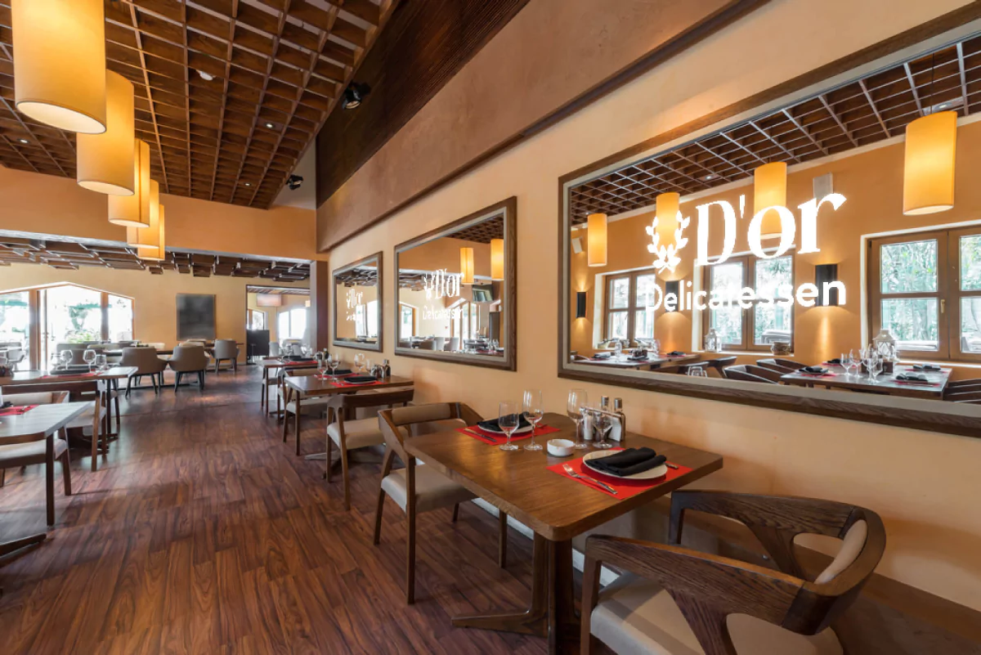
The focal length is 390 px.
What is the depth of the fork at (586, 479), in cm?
138.3
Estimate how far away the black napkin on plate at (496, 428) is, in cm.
203.9
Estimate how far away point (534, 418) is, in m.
1.823
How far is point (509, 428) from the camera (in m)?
1.785
